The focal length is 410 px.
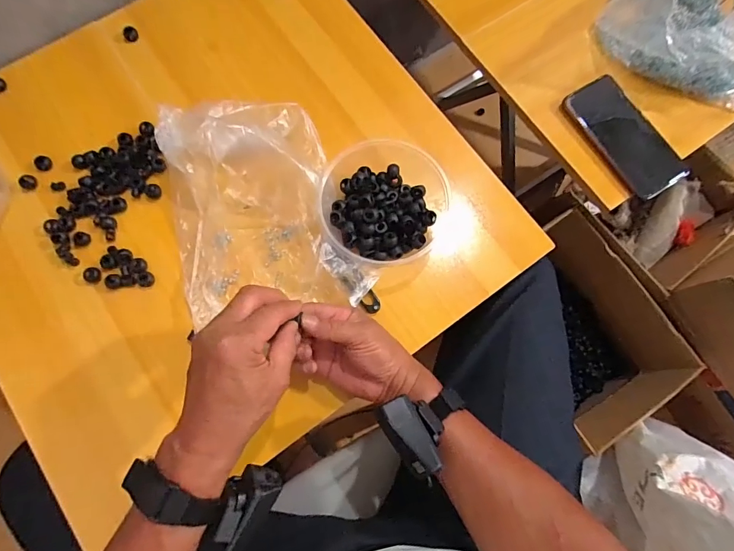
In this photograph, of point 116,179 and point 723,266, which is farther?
point 723,266

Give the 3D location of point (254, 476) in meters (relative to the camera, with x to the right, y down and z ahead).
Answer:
(-0.090, 0.160, 0.329)

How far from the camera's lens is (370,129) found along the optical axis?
524 millimetres

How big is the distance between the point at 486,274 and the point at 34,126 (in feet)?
1.916

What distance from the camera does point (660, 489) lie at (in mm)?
528

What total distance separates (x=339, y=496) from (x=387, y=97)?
0.519 meters

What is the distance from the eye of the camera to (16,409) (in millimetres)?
438

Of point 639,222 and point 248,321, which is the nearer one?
point 248,321

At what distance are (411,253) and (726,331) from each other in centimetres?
60.0

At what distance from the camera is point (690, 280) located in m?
0.728

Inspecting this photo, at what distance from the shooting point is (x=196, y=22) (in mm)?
550

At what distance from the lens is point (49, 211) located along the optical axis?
0.486 meters

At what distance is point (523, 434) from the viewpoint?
46.0cm

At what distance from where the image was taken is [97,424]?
435mm

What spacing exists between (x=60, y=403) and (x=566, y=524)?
0.500m

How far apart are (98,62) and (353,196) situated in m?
0.387

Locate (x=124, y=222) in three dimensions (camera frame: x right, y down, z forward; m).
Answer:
(-0.287, -0.062, 0.488)

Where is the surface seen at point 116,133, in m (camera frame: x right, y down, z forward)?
(-0.308, -0.174, 0.507)

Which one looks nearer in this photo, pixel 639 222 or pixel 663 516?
pixel 663 516

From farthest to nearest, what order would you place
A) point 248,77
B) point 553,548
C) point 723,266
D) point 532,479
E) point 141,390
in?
point 723,266 → point 248,77 → point 141,390 → point 532,479 → point 553,548

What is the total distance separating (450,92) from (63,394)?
97.5 cm

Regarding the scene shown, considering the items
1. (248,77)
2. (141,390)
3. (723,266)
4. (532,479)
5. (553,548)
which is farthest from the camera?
(723,266)

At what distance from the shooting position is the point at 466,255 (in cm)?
49.1
